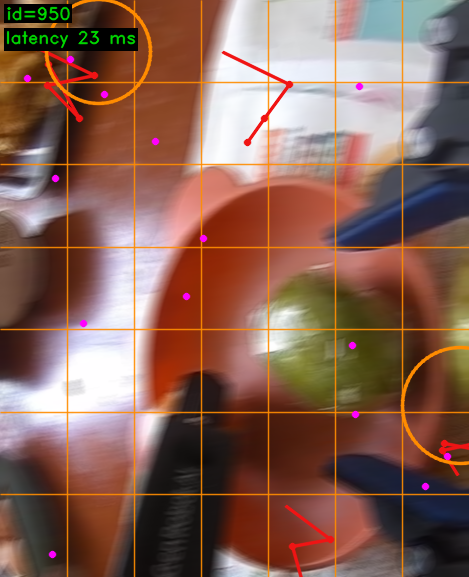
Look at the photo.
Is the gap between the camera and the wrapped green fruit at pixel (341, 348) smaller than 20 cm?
yes

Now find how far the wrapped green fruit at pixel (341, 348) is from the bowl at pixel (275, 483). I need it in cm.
8.9 cm

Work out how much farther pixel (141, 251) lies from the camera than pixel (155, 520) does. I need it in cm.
17.3 cm

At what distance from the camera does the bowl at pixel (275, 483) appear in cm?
17.1 cm

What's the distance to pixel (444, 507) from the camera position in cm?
6.8 cm

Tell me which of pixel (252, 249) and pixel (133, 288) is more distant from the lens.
pixel (133, 288)

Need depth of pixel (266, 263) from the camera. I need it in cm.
17.4 cm

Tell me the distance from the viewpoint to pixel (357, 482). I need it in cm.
9.3 cm

